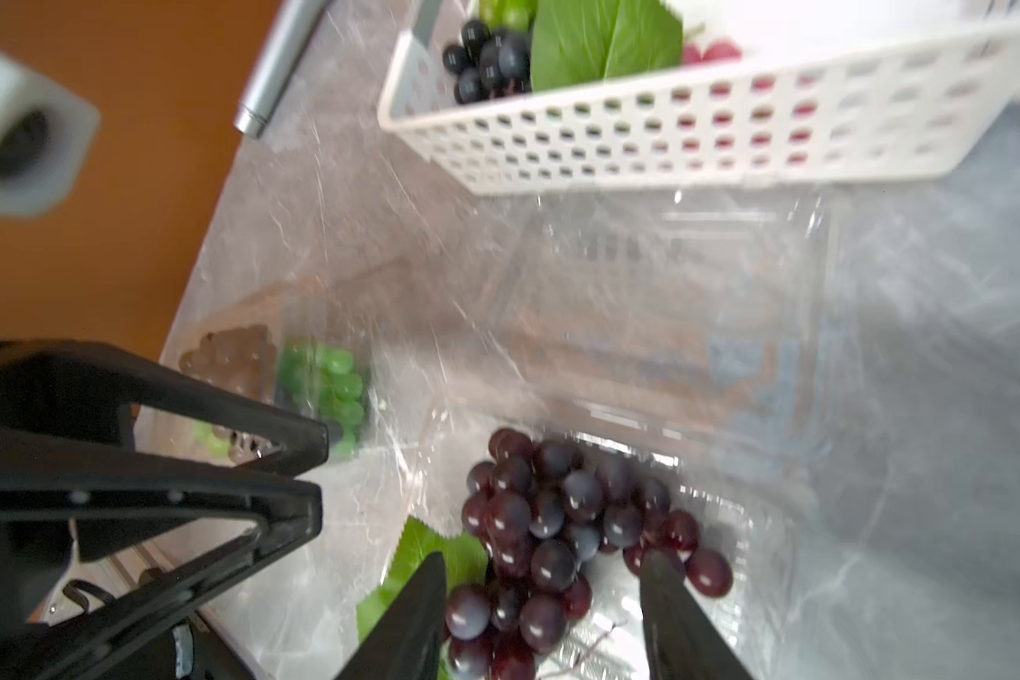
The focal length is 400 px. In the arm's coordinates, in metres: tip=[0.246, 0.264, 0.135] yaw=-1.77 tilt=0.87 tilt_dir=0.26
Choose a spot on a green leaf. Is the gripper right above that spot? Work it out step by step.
Green leaf: at (596, 40)
Going straight down, the gripper lands at: (645, 528)
Gap right in the image ≈ 0.006 m (measured parallel to the ground, though from here the point appears left of the landing spot)
Gap up in the image ≈ 0.199 m
Image right, in the arm's axes = (cos(yaw), sin(yaw)) = (cos(-1.77), sin(-1.77)) = (-0.198, -0.980)
Image up, in the arm's axes = (-sin(yaw), cos(yaw)) = (0.980, -0.198)
Move = gap right · image right + gap up · image up = 0.006 · (-0.198, -0.980) + 0.199 · (0.980, -0.198) = (0.194, -0.045) m
Target = tip + move = (0.246, 0.264) + (0.194, -0.045) = (0.440, 0.219) m
Length of the move = √(0.194² + (-0.045)²) = 0.199 m
Lined up (within 0.02 m)? 0.199 ≥ 0.02, so no
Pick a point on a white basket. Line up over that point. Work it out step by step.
White basket: at (880, 109)
Going straight down, the gripper lands at: (645, 528)
Gap right in the image ≈ 0.103 m
Gap up in the image ≈ 0.139 m
Image right, in the arm's axes = (cos(yaw), sin(yaw)) = (cos(-1.77), sin(-1.77)) = (-0.198, -0.980)
Image up, in the arm's axes = (-sin(yaw), cos(yaw)) = (0.980, -0.198)
Move = gap right · image right + gap up · image up = 0.103 · (-0.198, -0.980) + 0.139 · (0.980, -0.198) = (0.116, -0.128) m
Target = tip + move = (0.246, 0.264) + (0.116, -0.128) = (0.362, 0.136) m
Length of the move = √(0.116² + (-0.128)²) = 0.173 m
Already lined up (within 0.02 m)? 0.173 ≥ 0.02, so no
